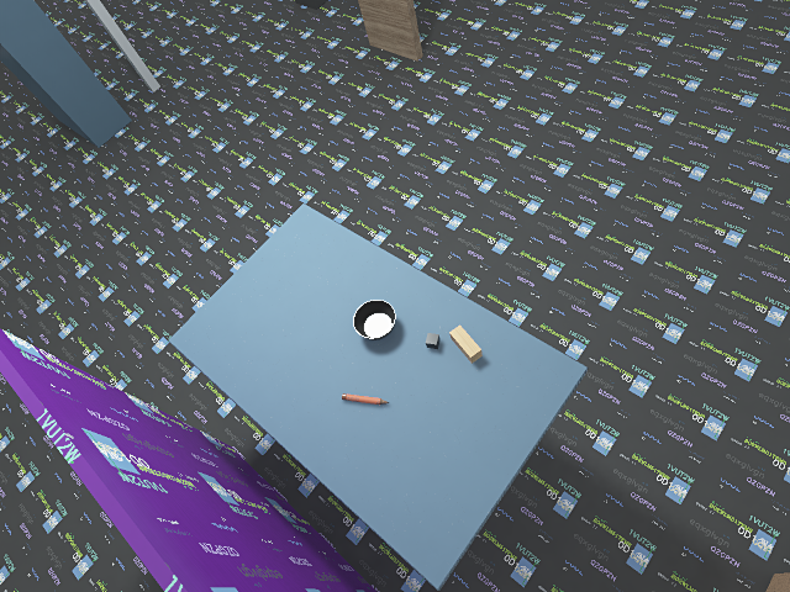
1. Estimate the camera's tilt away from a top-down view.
About 32 deg.
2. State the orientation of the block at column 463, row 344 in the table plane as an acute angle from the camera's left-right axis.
About 57 deg.
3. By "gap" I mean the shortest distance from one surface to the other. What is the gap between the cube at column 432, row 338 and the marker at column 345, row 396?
About 15.2cm.
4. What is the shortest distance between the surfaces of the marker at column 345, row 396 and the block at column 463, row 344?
About 19.7cm.
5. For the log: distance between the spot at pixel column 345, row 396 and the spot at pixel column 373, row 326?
About 18.2cm.
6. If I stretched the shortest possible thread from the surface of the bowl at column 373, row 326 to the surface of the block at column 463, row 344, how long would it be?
About 12.7cm.
